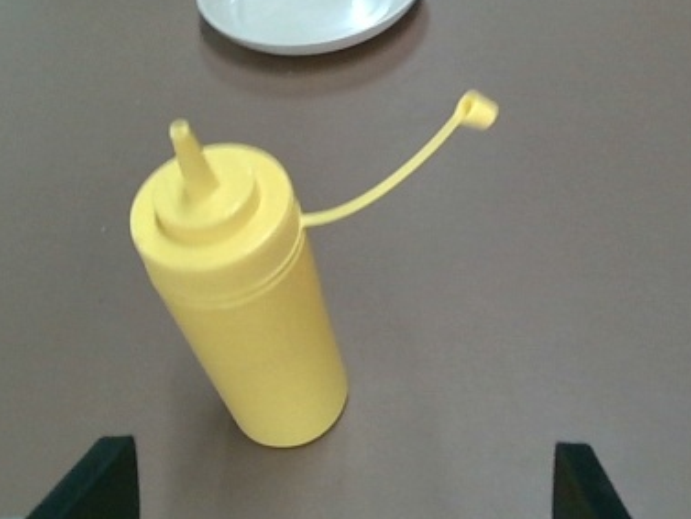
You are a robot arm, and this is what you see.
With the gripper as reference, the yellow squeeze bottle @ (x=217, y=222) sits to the left.
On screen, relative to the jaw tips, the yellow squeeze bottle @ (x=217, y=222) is higher.
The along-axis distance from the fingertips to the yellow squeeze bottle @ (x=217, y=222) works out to 8.9 cm.
